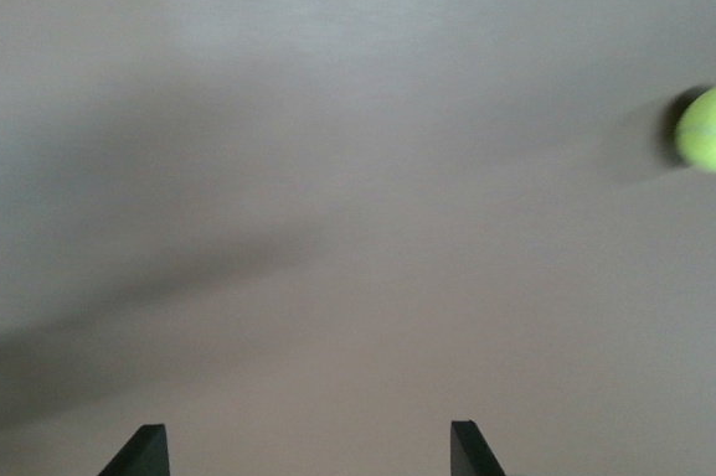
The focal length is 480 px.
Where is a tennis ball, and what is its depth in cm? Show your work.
Location: (706, 124)
Endpoints: (705, 93), (705, 170)
Size in pixels = 170 − 93 = 77 px
Real size ≈ 6.2 cm
Depth = focal length × real size ÷ size in pixels = 480 × 6.2 ÷ 77 = 38.6 cm
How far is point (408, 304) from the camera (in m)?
0.425
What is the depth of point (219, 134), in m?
0.347
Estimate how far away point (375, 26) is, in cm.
33.7
